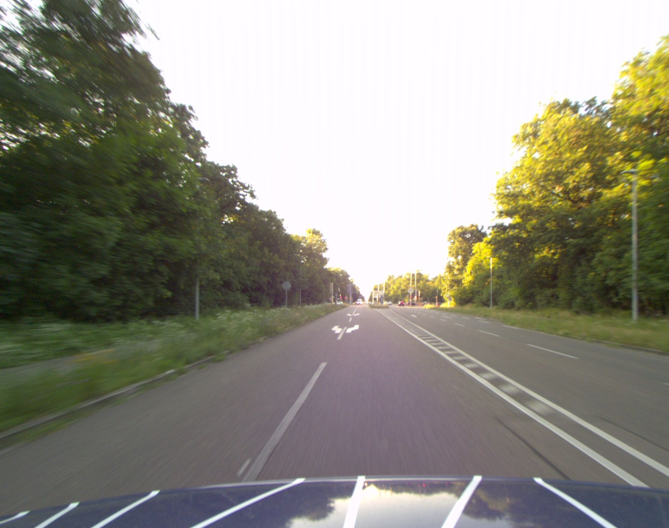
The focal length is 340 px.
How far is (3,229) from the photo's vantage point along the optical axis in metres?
10.4

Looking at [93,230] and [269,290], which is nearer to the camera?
[93,230]

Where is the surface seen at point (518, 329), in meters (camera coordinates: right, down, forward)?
(11.17, 3.95, 19.53)

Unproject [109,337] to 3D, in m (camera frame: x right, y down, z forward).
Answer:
(-7.81, 2.63, 12.51)

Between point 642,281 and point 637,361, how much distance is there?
11.3 meters

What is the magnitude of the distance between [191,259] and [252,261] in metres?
19.3

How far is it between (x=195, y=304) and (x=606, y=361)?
19105mm

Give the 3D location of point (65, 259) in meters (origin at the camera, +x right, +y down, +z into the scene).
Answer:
(-8.87, -0.05, 12.32)

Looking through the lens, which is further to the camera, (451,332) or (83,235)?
(451,332)

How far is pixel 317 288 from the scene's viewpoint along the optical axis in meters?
69.3

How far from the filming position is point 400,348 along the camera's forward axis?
11024 millimetres

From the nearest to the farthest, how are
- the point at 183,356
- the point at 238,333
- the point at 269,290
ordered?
the point at 183,356 → the point at 238,333 → the point at 269,290

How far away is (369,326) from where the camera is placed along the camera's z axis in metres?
20.0

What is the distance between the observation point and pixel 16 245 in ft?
32.8

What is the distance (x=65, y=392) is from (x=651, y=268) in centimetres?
2436

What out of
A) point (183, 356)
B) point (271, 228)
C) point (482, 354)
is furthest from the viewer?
point (271, 228)

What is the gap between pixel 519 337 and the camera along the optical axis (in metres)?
14.7

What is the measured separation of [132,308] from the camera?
50.7 feet

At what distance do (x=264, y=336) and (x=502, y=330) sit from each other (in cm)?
1294

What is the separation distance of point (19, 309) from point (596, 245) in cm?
3049

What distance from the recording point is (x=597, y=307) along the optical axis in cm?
2414

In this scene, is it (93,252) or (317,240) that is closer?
(93,252)

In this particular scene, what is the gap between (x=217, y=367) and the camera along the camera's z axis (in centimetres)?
915
